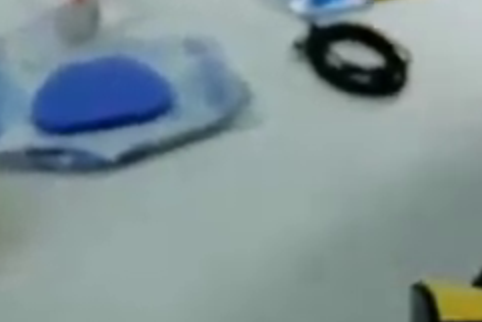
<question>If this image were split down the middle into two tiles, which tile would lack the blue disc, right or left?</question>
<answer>right</answer>
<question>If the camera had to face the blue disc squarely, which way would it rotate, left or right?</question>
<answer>left</answer>
